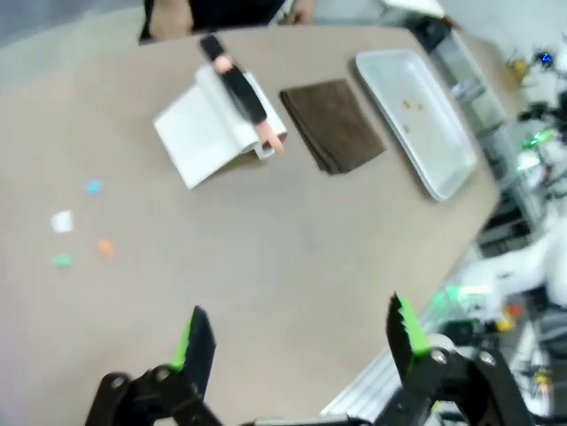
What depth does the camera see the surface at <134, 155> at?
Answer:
The surface at <134, 155> appears at a camera distance of 36.1 cm.
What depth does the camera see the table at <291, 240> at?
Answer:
The table at <291, 240> appears at a camera distance of 44.7 cm.
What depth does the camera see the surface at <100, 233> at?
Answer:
The surface at <100, 233> appears at a camera distance of 32.0 cm.
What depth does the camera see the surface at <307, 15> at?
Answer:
The surface at <307, 15> appears at a camera distance of 69.9 cm.
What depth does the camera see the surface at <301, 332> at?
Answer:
The surface at <301, 332> appears at a camera distance of 41.8 cm.
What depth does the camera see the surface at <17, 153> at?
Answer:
The surface at <17, 153> appears at a camera distance of 28.0 cm.
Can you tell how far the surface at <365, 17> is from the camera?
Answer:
In this image, the depth of the surface at <365, 17> is roughly 229.4 cm.
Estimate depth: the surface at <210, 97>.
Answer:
From the viewpoint of this photo, the surface at <210, 97> is 33.8 cm away.
